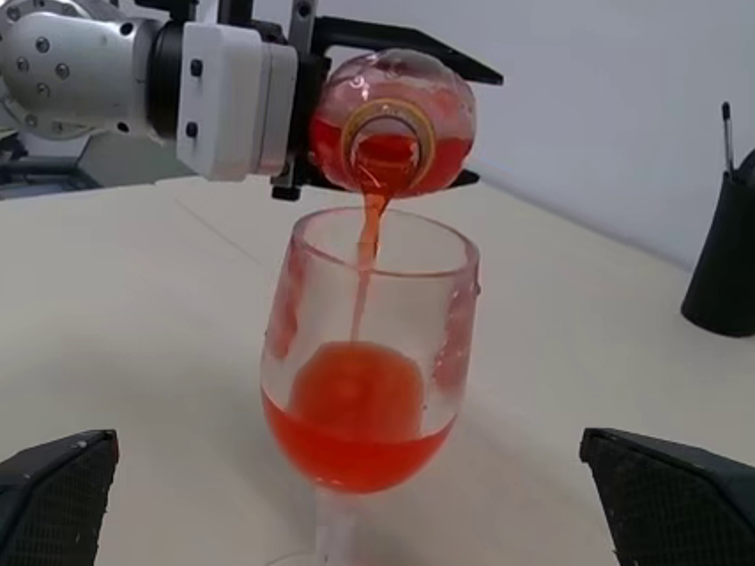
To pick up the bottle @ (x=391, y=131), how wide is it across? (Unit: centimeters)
5.8 cm.
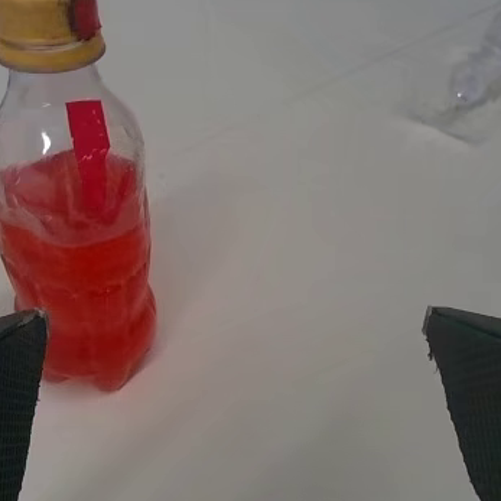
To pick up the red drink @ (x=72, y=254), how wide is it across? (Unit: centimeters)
5.3 cm.
